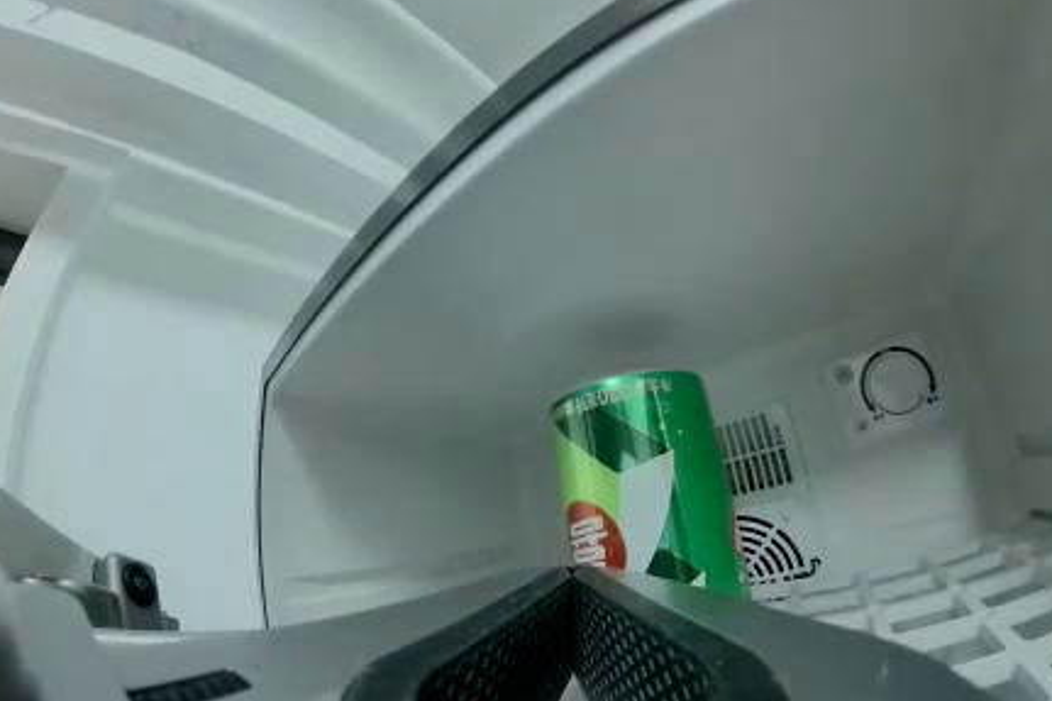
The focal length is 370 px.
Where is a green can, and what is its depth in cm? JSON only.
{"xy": [643, 479], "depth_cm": 11.6}
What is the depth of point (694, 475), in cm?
11.7
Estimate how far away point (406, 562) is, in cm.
21.4
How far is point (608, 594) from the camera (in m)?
0.087
